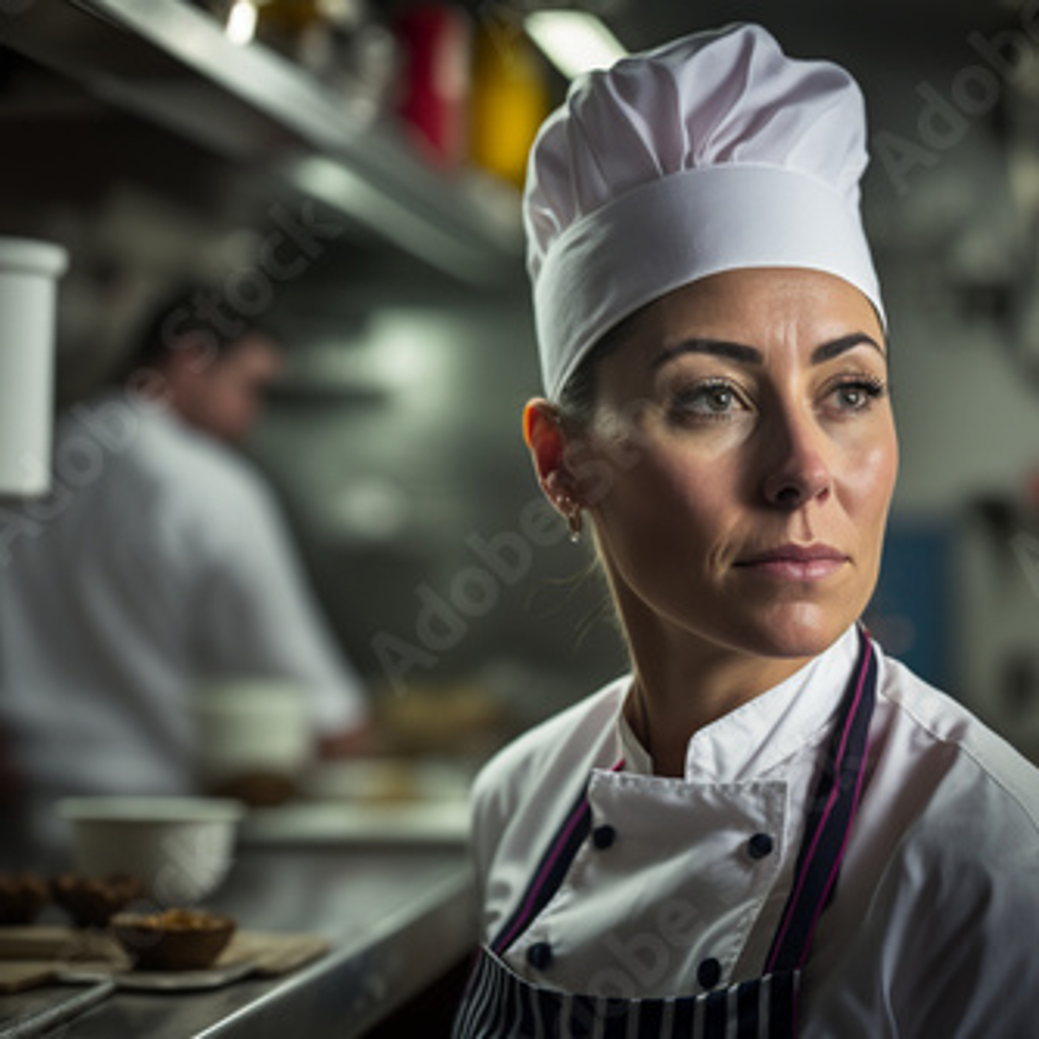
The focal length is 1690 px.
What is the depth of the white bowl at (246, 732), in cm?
251.0
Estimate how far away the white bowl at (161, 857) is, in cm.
168.0
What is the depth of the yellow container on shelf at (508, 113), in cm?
336.9
